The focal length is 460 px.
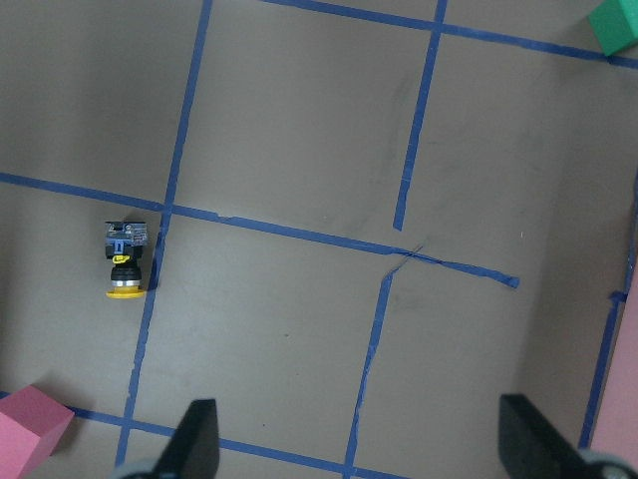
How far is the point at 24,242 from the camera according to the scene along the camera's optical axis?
1.643ft

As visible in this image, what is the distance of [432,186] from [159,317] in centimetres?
32.1

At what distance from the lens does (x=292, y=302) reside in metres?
0.491

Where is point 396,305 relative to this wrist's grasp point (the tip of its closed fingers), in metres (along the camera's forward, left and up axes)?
(0.326, -0.068, -0.010)

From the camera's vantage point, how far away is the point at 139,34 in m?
0.491

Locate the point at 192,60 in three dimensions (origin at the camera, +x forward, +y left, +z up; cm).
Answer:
(49.0, 13.5, 19.1)

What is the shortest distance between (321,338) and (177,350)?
0.507ft

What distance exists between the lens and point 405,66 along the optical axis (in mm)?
481

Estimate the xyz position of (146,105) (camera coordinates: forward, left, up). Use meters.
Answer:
(0.492, 0.186, 0.145)

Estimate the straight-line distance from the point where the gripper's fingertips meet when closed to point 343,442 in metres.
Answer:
0.366

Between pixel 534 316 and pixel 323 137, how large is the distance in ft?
0.949

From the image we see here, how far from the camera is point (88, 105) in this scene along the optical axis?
49.5 cm

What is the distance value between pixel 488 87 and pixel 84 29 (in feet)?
1.420

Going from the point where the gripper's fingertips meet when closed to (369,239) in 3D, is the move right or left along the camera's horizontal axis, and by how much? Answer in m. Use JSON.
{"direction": "right", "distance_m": 0.039}

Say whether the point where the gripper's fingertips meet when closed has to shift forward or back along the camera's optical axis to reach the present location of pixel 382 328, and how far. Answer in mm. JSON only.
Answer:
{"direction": "forward", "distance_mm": 327}

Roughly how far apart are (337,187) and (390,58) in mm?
144

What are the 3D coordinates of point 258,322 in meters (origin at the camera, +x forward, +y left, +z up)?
(0.492, 0.066, -0.087)

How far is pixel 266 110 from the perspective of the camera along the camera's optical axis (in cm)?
48.8

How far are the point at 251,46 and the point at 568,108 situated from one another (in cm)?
33.6

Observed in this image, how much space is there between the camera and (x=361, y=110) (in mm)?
484

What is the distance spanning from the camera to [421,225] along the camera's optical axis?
484mm

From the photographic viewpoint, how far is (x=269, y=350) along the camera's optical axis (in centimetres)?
49.2
